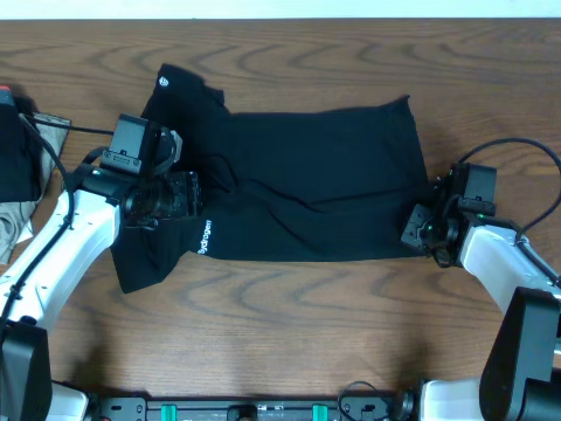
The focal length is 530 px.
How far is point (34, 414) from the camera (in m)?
0.458
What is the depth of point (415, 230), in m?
0.833
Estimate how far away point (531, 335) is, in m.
0.445
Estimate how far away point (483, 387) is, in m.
0.494
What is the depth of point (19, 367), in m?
0.418
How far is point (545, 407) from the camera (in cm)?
43.8
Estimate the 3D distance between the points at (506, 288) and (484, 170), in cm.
22.6
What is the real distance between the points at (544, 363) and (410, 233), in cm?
40.4
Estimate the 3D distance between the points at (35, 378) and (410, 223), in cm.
61.6
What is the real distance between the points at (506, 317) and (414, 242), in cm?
36.4
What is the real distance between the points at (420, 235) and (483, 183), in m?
0.151
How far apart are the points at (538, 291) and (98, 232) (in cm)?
41.2
